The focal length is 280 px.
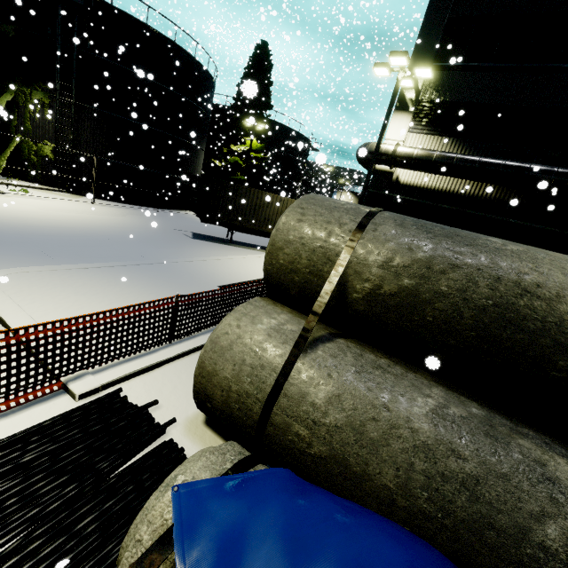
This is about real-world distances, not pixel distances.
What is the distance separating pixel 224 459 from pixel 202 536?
1.64 feet

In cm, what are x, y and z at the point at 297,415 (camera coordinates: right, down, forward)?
(15, 148, 319)

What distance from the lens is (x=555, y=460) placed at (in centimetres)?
260

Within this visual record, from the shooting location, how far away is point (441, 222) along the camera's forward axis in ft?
45.3

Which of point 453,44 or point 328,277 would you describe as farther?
point 453,44

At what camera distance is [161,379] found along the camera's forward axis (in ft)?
16.5

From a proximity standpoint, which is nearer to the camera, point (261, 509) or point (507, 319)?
point (261, 509)

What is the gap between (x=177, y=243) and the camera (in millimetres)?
15172

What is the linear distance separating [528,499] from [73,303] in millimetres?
8040

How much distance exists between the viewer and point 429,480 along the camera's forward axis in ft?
8.56

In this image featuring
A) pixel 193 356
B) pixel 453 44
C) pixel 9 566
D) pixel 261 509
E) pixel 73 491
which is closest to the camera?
pixel 261 509

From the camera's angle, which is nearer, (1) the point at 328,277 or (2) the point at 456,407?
(2) the point at 456,407

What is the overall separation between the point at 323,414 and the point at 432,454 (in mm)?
1079

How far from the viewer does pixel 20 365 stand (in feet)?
12.1

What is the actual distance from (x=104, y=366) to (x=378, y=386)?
440 cm

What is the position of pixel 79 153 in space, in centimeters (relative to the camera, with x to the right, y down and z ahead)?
(-1443, -917, 2003)

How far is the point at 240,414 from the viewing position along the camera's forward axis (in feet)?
11.5

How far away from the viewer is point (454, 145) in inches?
519

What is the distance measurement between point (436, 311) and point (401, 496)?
6.17 feet

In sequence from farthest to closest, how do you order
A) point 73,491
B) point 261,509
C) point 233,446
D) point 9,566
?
point 73,491, point 9,566, point 233,446, point 261,509

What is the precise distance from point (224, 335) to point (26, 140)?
24.7 metres

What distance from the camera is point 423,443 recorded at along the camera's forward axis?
2758 mm

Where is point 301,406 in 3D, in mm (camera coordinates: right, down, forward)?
(195, 1377, 3205)
